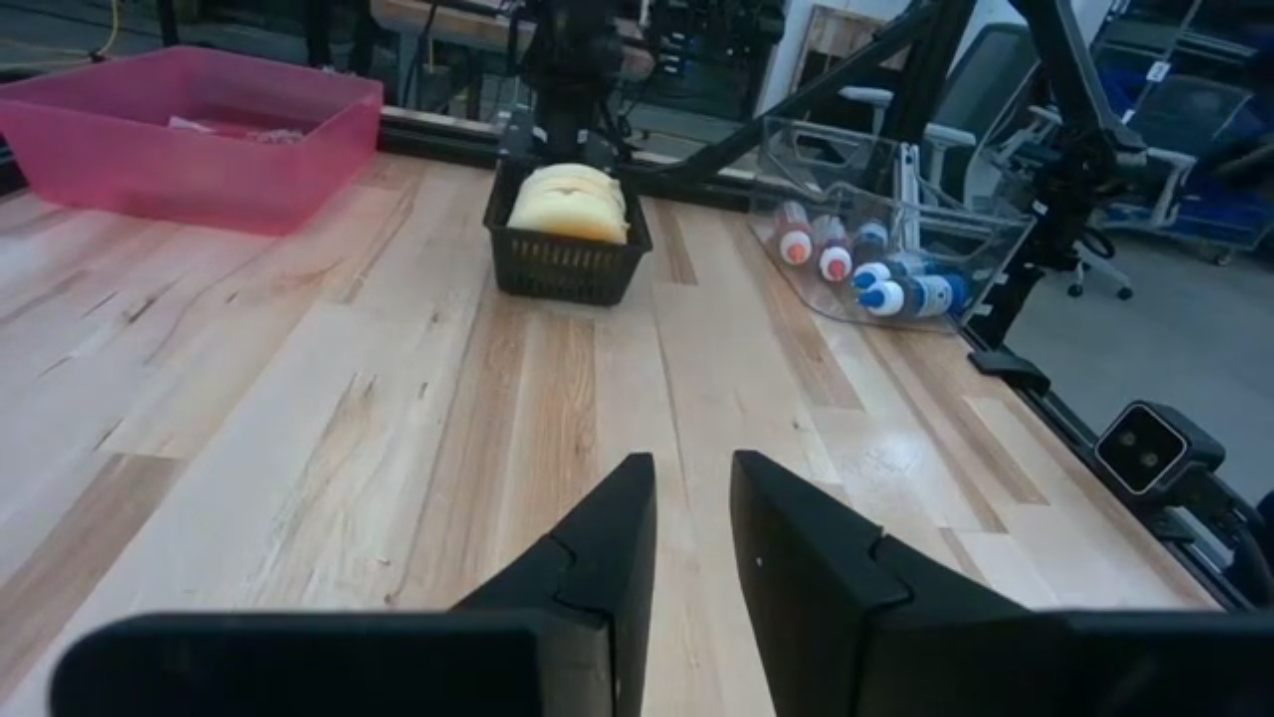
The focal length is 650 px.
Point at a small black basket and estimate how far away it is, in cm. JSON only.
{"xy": [550, 267], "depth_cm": 44.4}
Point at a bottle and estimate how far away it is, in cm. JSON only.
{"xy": [908, 297], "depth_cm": 53.3}
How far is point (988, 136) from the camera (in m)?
2.408
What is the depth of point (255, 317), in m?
0.374
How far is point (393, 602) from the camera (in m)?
0.238
